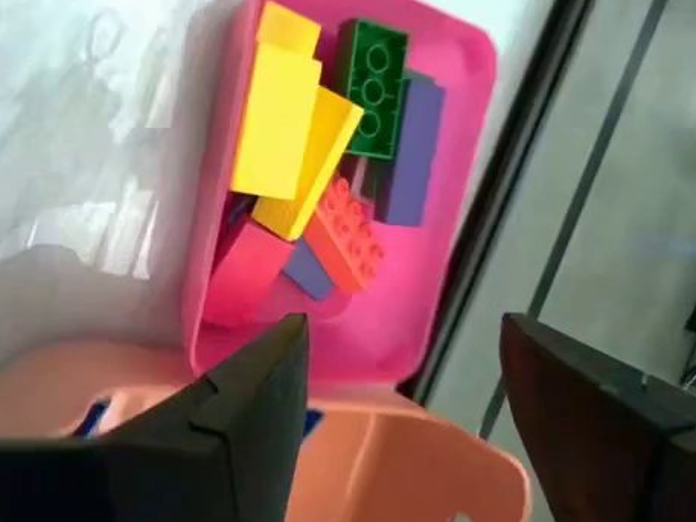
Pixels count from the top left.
Distance of the spot at (204, 257) from the lens?
a. 21.0 centimetres
b. 12.9 centimetres
Answer: a
how far between the spot at (107, 419) and the tray located at (451, 73)
a. 11.8 centimetres
b. 25.9 centimetres
c. 5.4 centimetres
d. 2.5 centimetres
Answer: b
How far is the tray located at (451, 73) from where the picture was taken?
a. 26.2 centimetres
b. 43.8 centimetres
Answer: a
Which is closer to the camera if you compare the spot at (69, 331) and the spot at (676, 259)?
a. the spot at (676, 259)
b. the spot at (69, 331)
Answer: b
Give the depth of the spot at (544, 273) relative to the camera.
a. 272.9 centimetres
b. 165.3 centimetres
c. 100.1 centimetres
d. 60.6 centimetres
Answer: b
Can you tell how far the spot at (107, 419) is from the camera?
a. 43.4 centimetres
b. 26.2 centimetres
c. 119.1 centimetres
d. 71.9 centimetres
Answer: b
Is the spot at (384, 449) nearer to the point the photo was taken from than the spot at (354, 244)?
a. Yes
b. No
Answer: b
